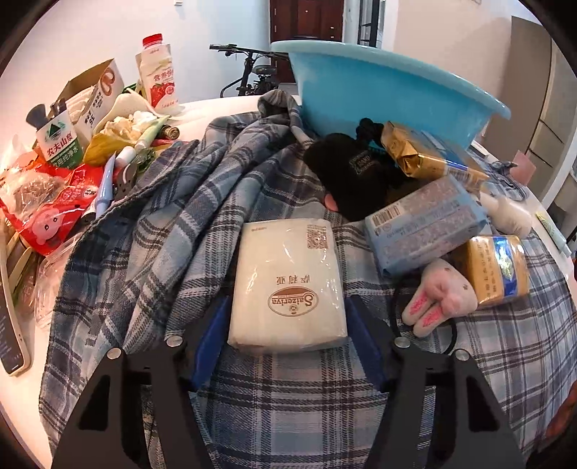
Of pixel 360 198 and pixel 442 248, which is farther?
pixel 360 198

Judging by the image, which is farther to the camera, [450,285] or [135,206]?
[135,206]

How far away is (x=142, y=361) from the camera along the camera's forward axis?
61 mm

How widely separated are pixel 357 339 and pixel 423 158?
11.1 centimetres

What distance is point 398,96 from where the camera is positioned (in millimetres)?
127

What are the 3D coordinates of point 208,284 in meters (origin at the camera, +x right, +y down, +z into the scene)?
(-0.040, 0.022, 0.105)

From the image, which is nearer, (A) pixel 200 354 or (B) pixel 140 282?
(A) pixel 200 354

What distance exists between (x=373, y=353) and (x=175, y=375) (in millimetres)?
72

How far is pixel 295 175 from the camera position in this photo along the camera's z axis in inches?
7.35

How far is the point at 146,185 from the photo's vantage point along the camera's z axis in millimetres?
143

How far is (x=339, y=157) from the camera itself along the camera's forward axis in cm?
14.7

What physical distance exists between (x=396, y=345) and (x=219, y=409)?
89 mm

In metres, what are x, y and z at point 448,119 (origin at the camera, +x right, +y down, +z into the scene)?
(0.135, -0.101, 0.127)

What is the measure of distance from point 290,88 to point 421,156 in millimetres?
3670

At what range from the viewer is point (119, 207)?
109mm

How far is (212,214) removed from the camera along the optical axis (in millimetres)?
122

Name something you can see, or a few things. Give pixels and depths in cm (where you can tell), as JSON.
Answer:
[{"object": "plush rabbit", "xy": [440, 299], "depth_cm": 9.8}, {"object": "plaid shirt", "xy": [173, 224]}, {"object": "white Saizeriya tissue pack", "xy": [289, 285], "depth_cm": 10.6}, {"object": "black pouch", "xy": [353, 173], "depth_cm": 14.6}]

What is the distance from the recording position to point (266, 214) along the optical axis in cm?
16.2
